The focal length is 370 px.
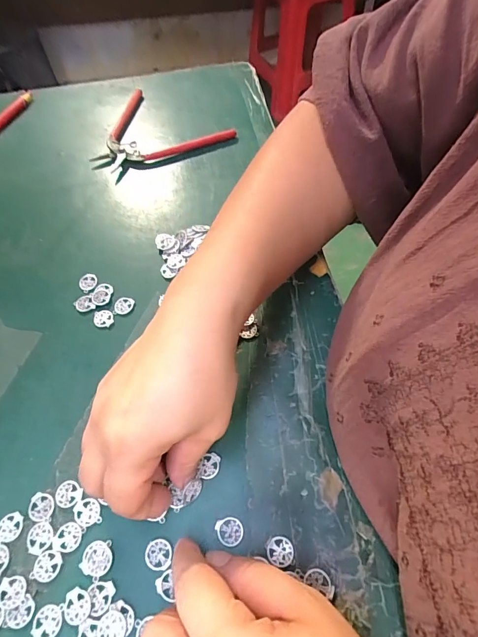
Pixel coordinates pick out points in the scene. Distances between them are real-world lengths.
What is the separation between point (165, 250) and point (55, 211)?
0.414 feet

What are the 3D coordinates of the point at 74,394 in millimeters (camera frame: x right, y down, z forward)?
(-117, 53, 264)

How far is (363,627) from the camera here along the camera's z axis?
0.193 metres

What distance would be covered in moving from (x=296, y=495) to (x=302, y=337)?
10.8cm

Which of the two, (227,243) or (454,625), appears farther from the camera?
(227,243)

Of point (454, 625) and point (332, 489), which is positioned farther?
point (332, 489)

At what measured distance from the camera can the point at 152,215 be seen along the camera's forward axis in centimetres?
35.0

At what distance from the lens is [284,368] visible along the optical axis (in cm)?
26.7

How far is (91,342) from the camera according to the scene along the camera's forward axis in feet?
0.933

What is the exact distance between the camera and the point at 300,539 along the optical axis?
21.4 cm

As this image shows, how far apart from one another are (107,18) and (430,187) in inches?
72.73

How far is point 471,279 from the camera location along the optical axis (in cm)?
15.1

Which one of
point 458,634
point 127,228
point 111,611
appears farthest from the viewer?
point 127,228

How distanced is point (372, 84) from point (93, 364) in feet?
0.856

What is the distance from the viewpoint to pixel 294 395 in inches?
10.14

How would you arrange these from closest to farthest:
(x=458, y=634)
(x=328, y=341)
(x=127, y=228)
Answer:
(x=458, y=634), (x=328, y=341), (x=127, y=228)

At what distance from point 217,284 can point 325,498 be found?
0.467 feet

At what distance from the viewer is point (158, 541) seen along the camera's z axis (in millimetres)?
216

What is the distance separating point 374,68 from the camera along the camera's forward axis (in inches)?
8.84

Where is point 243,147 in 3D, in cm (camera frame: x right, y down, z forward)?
(0.5, -18.3, 39.8)

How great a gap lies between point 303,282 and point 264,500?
16.4 cm

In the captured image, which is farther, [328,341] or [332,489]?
[328,341]

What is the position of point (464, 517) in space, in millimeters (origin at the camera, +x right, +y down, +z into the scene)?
(88, 77, 145)
